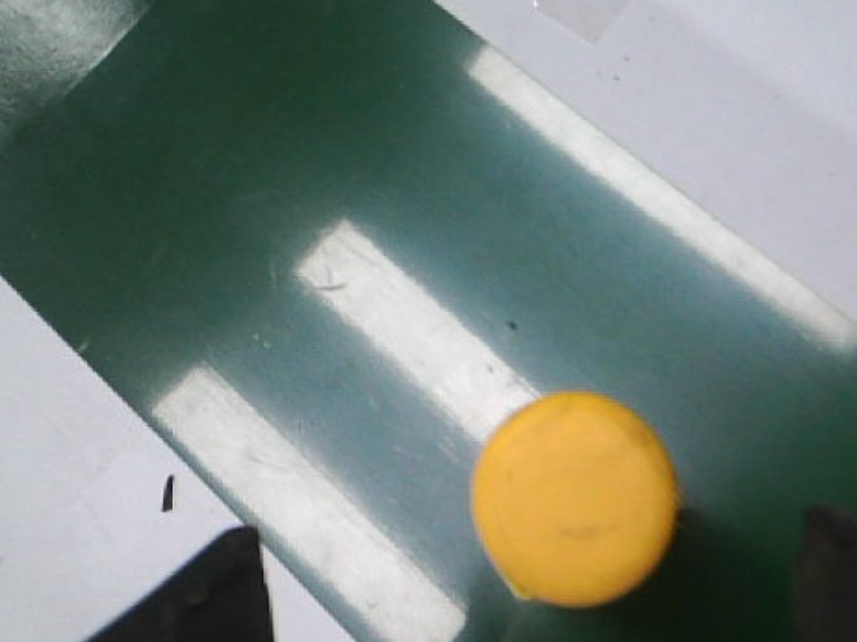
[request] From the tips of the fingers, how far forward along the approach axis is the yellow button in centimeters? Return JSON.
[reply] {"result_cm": 4.1}
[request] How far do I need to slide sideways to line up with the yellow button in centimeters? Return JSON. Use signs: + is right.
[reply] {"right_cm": 0.6}
